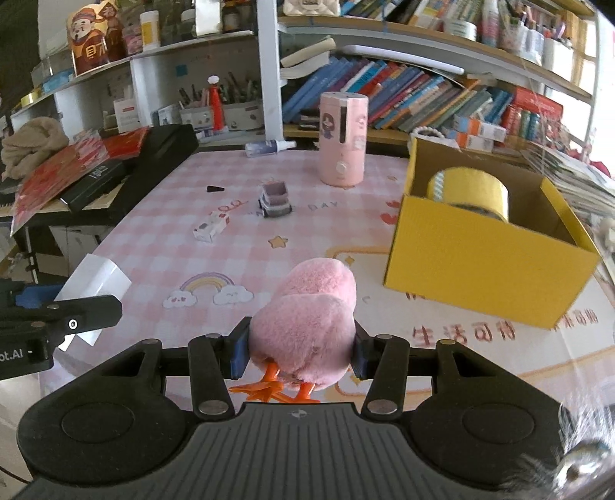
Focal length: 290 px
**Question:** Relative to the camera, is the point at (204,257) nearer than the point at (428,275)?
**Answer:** No.

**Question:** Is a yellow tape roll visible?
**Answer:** Yes.

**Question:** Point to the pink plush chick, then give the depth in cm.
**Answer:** (307,327), 10.2 cm

